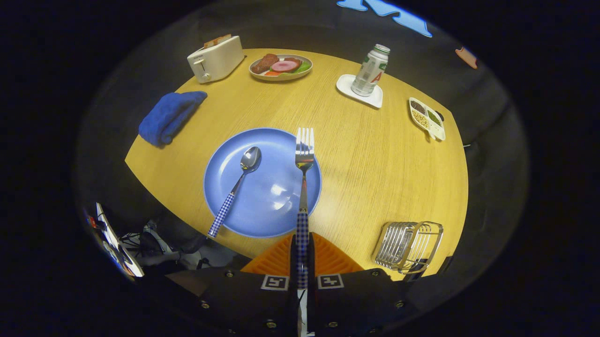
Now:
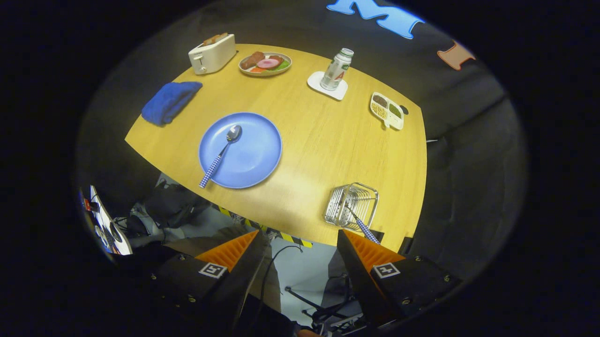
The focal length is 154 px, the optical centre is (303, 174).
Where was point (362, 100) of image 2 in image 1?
[401, 107]
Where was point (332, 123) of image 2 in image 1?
[376, 138]
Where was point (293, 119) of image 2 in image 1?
[328, 134]
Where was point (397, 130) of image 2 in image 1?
[440, 141]
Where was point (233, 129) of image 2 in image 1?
[248, 153]
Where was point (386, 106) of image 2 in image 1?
[425, 112]
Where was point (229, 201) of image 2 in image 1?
[252, 250]
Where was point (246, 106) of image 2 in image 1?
[265, 118]
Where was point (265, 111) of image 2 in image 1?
[290, 125]
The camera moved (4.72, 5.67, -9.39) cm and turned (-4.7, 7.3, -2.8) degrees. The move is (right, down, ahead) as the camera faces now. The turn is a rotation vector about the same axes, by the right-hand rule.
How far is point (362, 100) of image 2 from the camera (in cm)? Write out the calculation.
Same point in image 1: (401, 107)
Lens distortion: too large to triangulate
Depth: about 46.5 cm
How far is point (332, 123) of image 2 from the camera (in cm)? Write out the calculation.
Same point in image 1: (376, 138)
Lens distortion: too large to triangulate
Depth: about 41.9 cm
